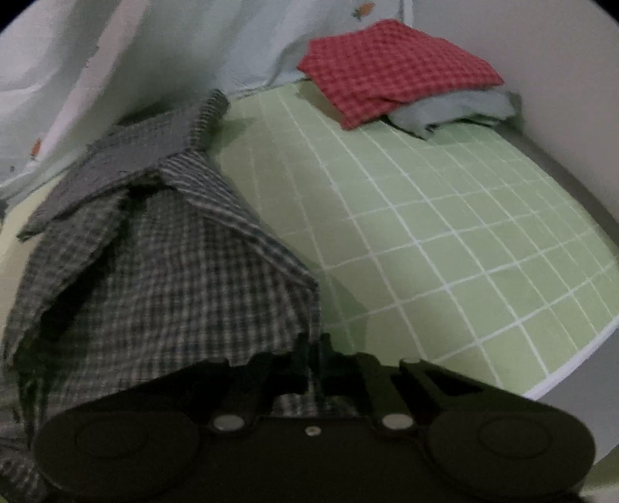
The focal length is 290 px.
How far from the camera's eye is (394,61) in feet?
1.012

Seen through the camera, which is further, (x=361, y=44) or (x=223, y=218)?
(x=361, y=44)

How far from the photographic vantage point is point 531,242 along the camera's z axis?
21.3cm

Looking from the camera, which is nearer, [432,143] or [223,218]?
[223,218]

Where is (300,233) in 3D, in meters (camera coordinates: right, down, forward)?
(-0.013, -0.031, 0.241)

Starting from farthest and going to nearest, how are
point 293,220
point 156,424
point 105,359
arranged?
point 293,220, point 105,359, point 156,424

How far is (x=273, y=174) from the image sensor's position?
306mm

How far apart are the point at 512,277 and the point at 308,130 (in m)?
0.315

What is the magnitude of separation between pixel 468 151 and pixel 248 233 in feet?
0.983

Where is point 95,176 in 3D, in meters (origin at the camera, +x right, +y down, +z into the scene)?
(-0.322, -0.136, 0.315)

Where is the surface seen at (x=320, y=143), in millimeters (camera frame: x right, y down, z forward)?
(5, -160, 342)

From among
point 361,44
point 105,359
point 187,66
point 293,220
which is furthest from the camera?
point 187,66

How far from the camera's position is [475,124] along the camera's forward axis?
14.50 inches

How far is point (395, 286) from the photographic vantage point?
200mm

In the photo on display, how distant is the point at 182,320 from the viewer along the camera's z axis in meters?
0.197

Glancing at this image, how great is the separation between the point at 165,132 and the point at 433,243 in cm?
38.7

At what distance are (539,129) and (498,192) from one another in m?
0.202

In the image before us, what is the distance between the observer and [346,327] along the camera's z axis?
0.184 metres

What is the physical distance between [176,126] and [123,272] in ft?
0.806

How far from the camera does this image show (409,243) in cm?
22.4

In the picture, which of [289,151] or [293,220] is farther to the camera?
[289,151]

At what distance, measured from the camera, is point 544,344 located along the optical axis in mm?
154

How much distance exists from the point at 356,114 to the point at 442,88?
0.121 metres
